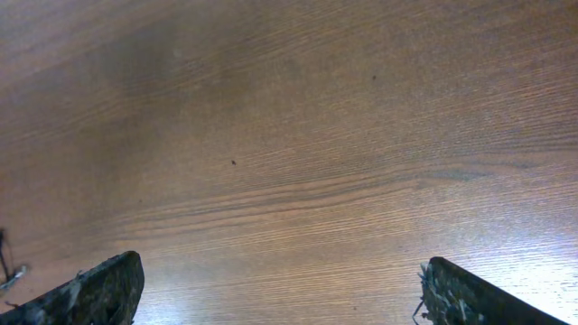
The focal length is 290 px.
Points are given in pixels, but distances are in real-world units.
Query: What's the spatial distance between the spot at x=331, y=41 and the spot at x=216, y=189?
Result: Straight-line distance, the spot at x=331, y=41 to the spot at x=216, y=189: 0.212 m.
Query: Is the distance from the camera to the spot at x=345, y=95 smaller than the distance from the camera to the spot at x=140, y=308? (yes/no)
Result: yes
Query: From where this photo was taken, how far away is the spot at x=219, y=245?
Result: The camera is separated from the spot at x=219, y=245 by 0.347 m.
